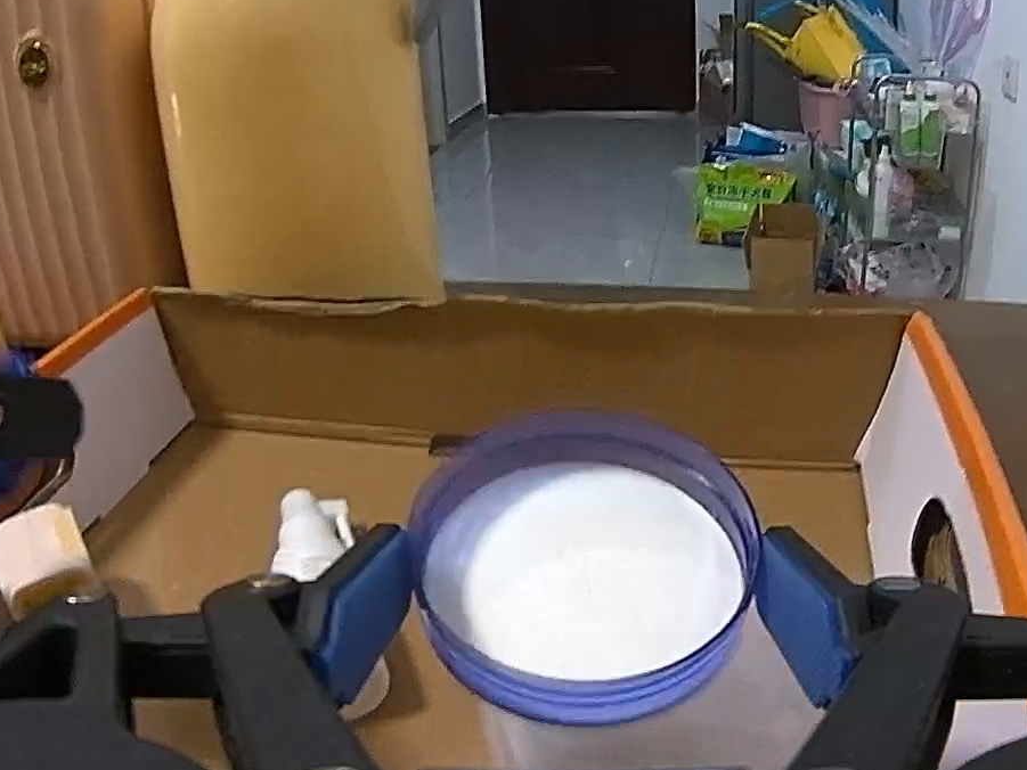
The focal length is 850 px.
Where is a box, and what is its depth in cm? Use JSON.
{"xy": [783, 237], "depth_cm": 202.8}
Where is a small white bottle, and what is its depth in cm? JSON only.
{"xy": [314, 530], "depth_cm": 26.5}
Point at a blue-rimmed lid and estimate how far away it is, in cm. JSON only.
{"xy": [593, 437], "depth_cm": 16.2}
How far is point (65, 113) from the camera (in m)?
0.363
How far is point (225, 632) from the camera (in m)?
0.081
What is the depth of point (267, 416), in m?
0.366
